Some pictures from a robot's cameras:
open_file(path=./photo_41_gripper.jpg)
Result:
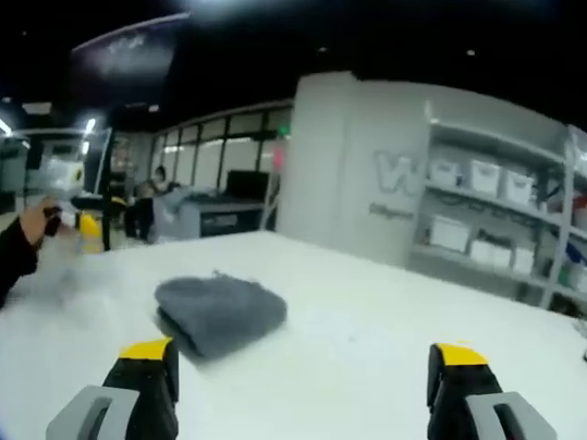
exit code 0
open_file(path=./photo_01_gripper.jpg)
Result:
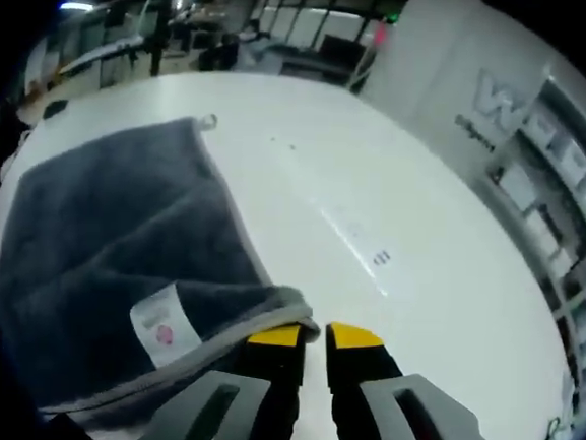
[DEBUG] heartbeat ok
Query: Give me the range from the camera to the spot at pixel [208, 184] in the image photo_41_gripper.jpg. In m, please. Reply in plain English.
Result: I'd say 4.50 metres.
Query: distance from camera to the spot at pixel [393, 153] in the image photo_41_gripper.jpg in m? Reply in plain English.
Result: Somewhere near 2.34 metres.
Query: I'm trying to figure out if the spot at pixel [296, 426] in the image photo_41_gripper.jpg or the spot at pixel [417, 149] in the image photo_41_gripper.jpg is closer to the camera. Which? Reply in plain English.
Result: The spot at pixel [296, 426] in the image photo_41_gripper.jpg is in front.
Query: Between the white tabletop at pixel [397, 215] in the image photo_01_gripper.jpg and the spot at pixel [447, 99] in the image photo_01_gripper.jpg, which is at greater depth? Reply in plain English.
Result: The spot at pixel [447, 99] in the image photo_01_gripper.jpg.
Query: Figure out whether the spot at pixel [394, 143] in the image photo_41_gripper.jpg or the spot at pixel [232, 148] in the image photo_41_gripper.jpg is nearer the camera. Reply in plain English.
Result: Going with the spot at pixel [394, 143] in the image photo_41_gripper.jpg.
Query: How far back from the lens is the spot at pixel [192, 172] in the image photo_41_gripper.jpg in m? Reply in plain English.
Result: 4.78 metres or so.
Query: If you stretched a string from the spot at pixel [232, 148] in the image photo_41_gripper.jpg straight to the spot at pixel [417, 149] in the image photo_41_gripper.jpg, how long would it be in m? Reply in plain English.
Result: Straight line: 3.26 metres.
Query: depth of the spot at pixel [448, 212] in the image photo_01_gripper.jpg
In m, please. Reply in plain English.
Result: I'd estimate 0.34 metres.
